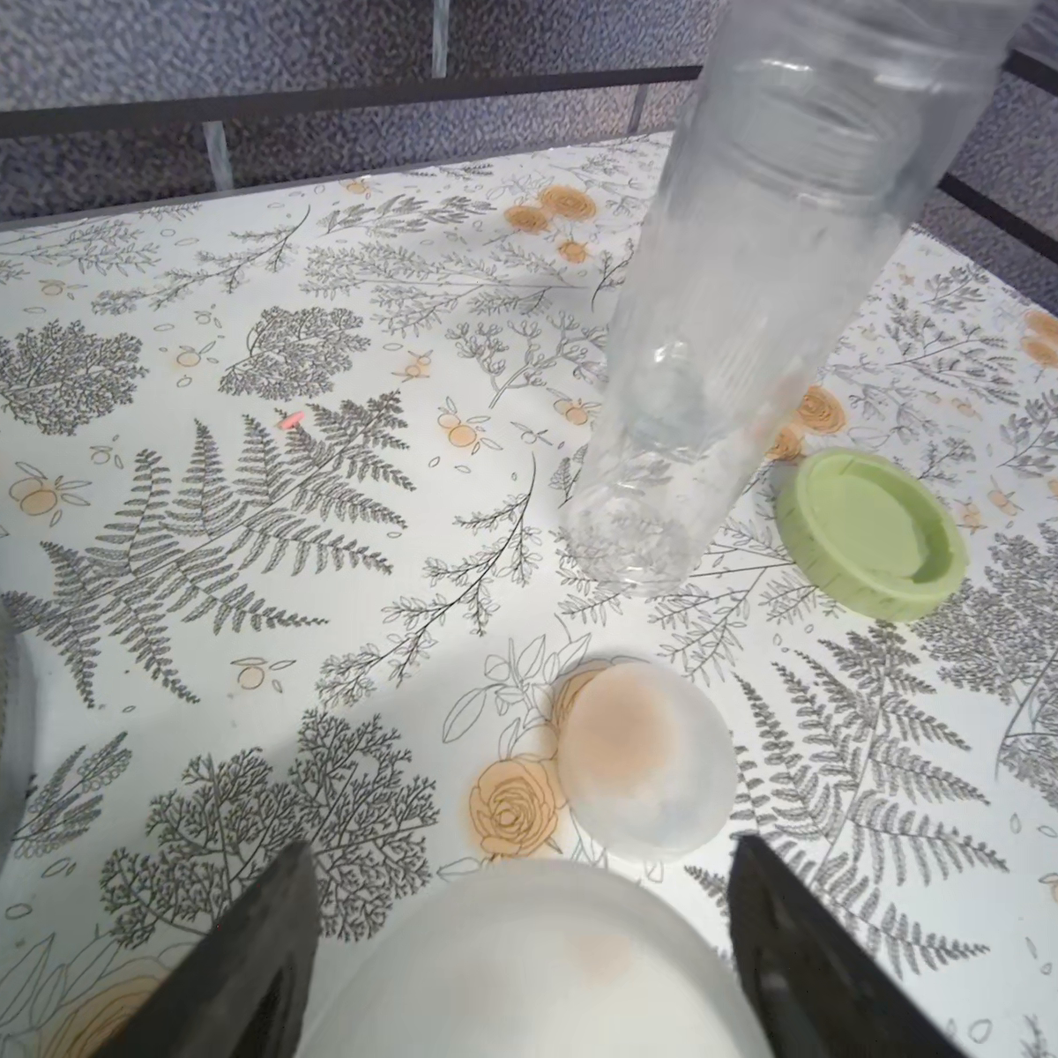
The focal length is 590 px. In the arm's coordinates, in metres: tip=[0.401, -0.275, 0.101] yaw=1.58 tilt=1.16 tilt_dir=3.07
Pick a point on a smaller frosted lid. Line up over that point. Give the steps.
Smaller frosted lid: pixel (645, 760)
Where the gripper would land: (464, 935)
Offset right in the picture ≈ 0.053 m
Offset up in the picture ≈ 0.044 m
Picture right, in the arm's axes = (cos(yaw), sin(yaw)) = (cos(1.58), sin(1.58)) = (-0.009, 1.000)
Picture up, in the arm's axes = (-sin(yaw), cos(yaw)) = (-1.000, -0.009)
Move = offset right · picture right + offset up · picture up = 0.053 · (-0.009, 1.000) + 0.044 · (-1.000, -0.009) = (-0.044, 0.053) m
Goal = tip + move = (0.401, -0.275) + (-0.044, 0.053) = (0.357, -0.222) m
Length of the move = √((-0.044)² + 0.053²) = 0.069 m
Already lined up (within 0.02 m)? 0.069 ≥ 0.02, so no
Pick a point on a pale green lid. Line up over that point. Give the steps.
Pale green lid: pixel (870, 531)
Where the gripper would land: (464, 935)
Offset right in the picture ≈ 0.174 m
Offset up in the picture ≈ 0.145 m
Picture right, in the arm's axes = (cos(yaw), sin(yaw)) = (cos(1.58), sin(1.58)) = (-0.009, 1.000)
Picture up, in the arm's axes = (-sin(yaw), cos(yaw)) = (-1.000, -0.009)
Move = offset right · picture right + offset up · picture up = 0.174 · (-0.009, 1.000) + 0.145 · (-1.000, -0.009) = (-0.147, 0.173) m
Goal = tip + move = (0.401, -0.275) + (-0.147, 0.173) = (0.254, -0.102) m
Length of the move = √((-0.147)² + 0.173²) = 0.227 m
Already lined up (within 0.02 m)? 0.227 ≥ 0.02, so no
